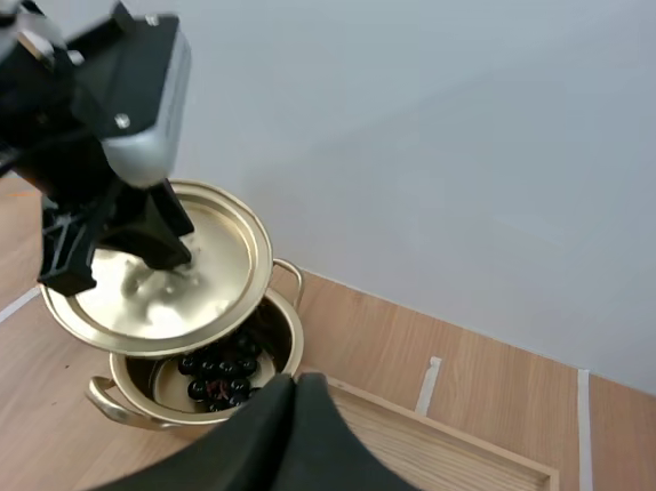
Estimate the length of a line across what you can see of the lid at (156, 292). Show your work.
Physical size ≈ 16.1 cm
Edge pixels: (92, 344), (253, 215)
Apparent size = √((253 − 92)² + (344 − 215)²) = 206 px
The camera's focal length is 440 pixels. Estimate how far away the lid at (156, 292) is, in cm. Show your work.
Depth = focal length × physical size / apparent size = 440 × 16.1 / 206 = 34.4 cm
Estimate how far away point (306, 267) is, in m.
0.571
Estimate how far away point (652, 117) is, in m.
0.325
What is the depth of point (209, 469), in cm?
6.4
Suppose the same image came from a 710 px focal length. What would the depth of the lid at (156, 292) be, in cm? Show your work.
Depth = focal length × physical size / apparent size = 710 × 16.1 / 206 = 55.5 cm
